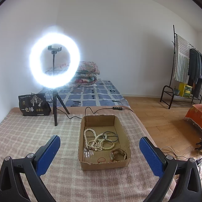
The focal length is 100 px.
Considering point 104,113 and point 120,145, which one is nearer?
point 120,145

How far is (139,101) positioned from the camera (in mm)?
1698

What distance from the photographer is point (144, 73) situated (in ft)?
5.699

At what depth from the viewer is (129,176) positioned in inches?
9.31

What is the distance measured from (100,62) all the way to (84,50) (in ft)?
1.174

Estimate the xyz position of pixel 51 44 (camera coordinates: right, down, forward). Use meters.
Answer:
(-0.234, -0.278, 0.359)

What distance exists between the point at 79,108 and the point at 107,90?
591mm

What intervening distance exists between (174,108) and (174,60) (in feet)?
3.128

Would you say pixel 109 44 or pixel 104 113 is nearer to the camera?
pixel 104 113

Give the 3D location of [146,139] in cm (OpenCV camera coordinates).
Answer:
(5.1, 4.2, 9.2)

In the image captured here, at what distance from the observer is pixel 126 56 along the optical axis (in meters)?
1.595

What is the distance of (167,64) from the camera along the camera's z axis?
1.658 meters

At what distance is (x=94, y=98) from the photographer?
89.1cm

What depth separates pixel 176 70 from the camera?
1327 mm

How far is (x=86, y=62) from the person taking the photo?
3.797ft

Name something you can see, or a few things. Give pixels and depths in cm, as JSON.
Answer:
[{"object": "jewelry", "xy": [98, 140], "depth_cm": 39.0}, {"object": "cardboard box", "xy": [123, 132], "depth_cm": 37.6}]

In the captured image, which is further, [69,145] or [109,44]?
[109,44]

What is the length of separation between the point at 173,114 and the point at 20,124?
1.979 meters
